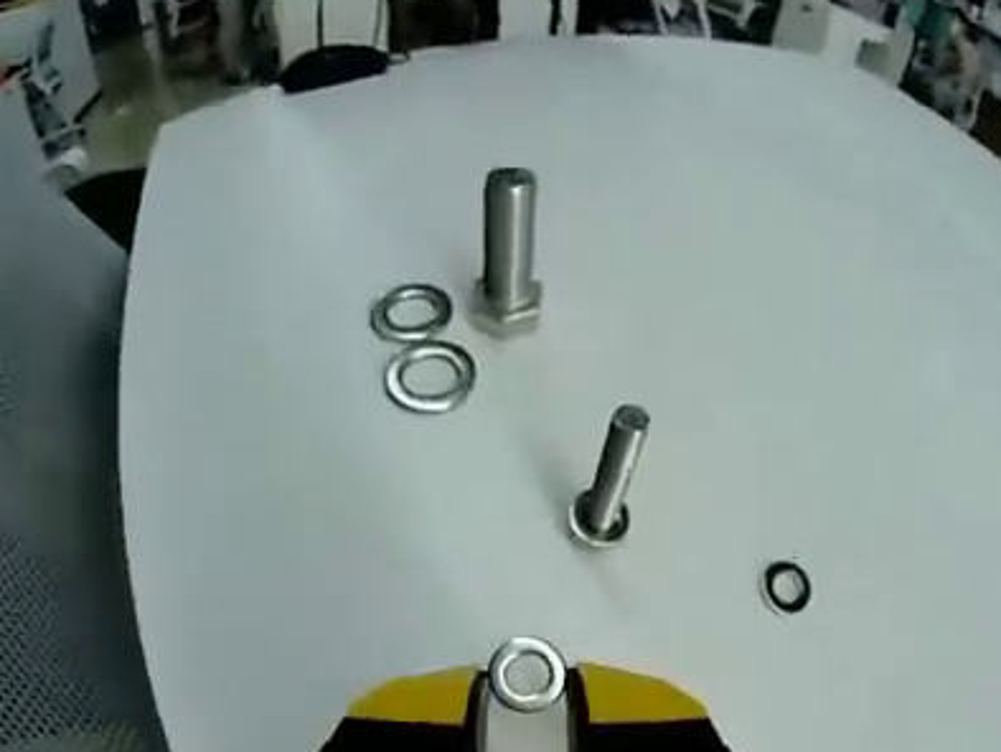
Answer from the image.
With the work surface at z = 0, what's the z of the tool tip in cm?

I'd estimate 2.3 cm.

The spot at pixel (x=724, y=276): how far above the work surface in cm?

It's 0.0 cm up.

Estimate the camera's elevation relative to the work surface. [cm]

The camera is at 15.9 cm.

